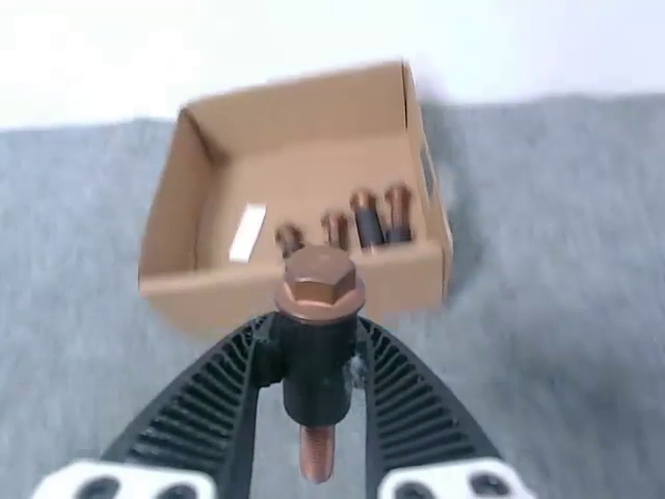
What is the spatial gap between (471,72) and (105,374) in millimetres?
385

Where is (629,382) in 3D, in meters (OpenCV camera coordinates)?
(0.166, 0.077, 0.273)

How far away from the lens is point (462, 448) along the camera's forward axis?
0.09m

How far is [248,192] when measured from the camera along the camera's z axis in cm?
41.2

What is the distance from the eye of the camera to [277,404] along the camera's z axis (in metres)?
0.30

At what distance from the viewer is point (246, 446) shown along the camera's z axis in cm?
9.3

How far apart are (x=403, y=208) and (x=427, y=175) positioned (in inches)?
1.66

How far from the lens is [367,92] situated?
39.2 centimetres

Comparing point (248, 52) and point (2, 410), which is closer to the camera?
point (2, 410)

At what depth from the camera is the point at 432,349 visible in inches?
11.96

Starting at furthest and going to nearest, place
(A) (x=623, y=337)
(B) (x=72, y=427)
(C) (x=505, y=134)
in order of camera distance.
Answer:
(C) (x=505, y=134), (B) (x=72, y=427), (A) (x=623, y=337)

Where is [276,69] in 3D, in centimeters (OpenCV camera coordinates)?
(-6.1, -16.9, 44.0)

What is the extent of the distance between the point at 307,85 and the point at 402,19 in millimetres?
97

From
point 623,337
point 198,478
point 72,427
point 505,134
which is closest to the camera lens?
point 198,478

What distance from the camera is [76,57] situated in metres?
0.46

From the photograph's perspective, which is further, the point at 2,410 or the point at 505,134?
the point at 505,134

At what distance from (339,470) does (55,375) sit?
21.8 centimetres

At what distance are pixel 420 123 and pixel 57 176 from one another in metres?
0.37

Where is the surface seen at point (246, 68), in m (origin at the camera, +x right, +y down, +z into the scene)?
(-0.090, -0.172, 0.444)

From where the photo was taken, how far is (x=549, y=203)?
0.35 meters

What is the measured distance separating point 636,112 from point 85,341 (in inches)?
18.88

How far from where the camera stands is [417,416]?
0.09m

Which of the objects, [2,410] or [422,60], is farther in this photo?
[422,60]
